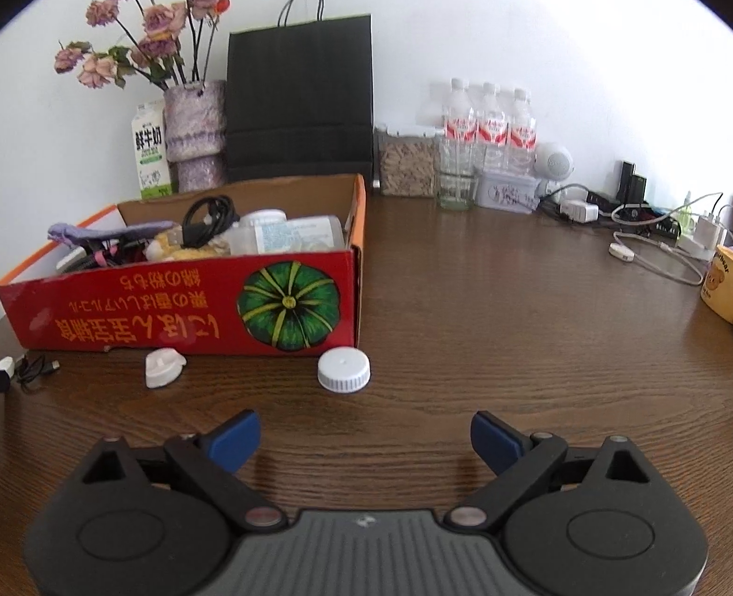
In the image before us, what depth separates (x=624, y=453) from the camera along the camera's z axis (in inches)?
2.59

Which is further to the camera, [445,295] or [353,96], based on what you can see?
[353,96]

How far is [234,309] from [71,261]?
0.274 meters

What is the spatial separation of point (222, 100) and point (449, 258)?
1.668ft

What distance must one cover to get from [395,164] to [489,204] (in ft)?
0.556

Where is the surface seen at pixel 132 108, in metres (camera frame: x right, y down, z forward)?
(-0.529, -0.452, 0.578)

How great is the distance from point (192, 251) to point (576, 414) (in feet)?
0.887

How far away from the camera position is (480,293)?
0.936 ft

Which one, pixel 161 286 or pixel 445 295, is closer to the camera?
pixel 161 286

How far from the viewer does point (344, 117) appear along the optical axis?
507mm

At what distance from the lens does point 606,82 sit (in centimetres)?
50.5

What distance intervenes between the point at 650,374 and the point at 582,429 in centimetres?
9.9

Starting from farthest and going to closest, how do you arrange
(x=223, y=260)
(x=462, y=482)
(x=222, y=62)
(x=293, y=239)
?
(x=222, y=62) → (x=293, y=239) → (x=223, y=260) → (x=462, y=482)

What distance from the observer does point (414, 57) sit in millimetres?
538

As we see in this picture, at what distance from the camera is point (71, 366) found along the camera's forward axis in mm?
194

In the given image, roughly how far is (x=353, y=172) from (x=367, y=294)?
0.342 metres

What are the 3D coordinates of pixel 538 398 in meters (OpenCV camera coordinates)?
(0.100, 0.056, 0.180)

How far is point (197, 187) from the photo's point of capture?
581 millimetres

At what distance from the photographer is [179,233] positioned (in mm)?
228

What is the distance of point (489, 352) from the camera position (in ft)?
0.712

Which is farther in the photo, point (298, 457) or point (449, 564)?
point (298, 457)

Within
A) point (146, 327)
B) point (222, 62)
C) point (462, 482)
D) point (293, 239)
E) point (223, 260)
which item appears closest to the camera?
point (462, 482)

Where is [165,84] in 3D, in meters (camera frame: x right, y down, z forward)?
(-0.369, -0.408, 0.479)
